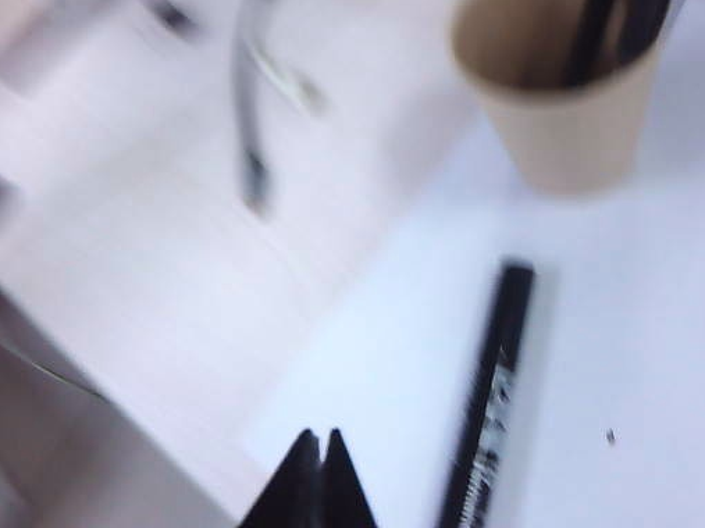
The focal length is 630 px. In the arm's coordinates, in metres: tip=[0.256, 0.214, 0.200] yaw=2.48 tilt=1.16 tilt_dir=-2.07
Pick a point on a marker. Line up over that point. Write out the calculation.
Marker: at (491, 405)
Where the gripper would land: below the image
Error right in the image ≈ -0.005 m
Error up in the image ≈ 0.047 m
Image right, in the arm's axes = (cos(yaw), sin(yaw)) = (cos(2.48), sin(2.48)) = (-0.789, 0.614)
Image up, in the arm's axes = (-sin(yaw), cos(yaw)) = (-0.614, -0.789)
Move = error right · image right + error up · image up = -0.005 · (-0.789, 0.614) + 0.047 · (-0.614, -0.789) = (-0.025, -0.040) m
Target = tip + move = (0.256, 0.214) + (-0.025, -0.040) = (0.231, 0.174) m
Length of the move = √((-0.025)² + (-0.040)²) = 0.047 m
Already lined up (within 0.02 m)? 0.047 ≥ 0.02, so no
